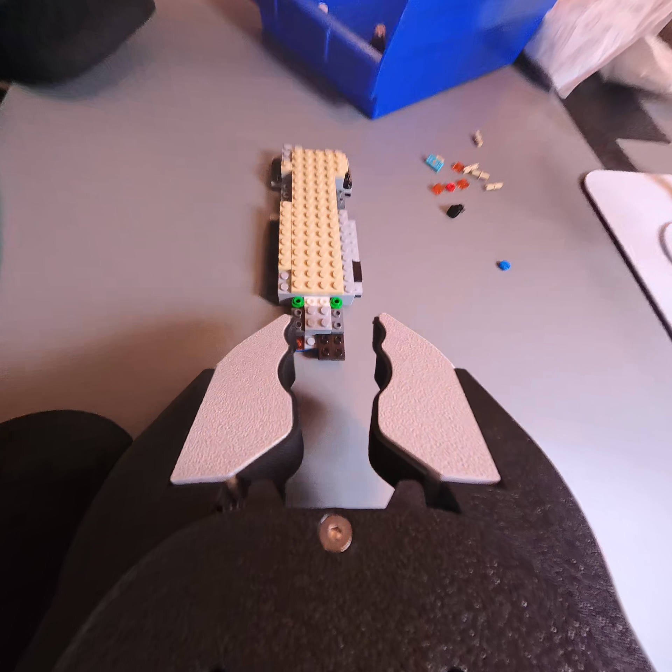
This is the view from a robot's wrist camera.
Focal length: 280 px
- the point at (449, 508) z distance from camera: 2.4 inches
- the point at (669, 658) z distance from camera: 5.6 inches
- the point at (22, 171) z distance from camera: 7.8 inches
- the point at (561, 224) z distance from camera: 10.2 inches
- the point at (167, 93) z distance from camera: 9.9 inches
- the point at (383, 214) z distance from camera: 9.2 inches
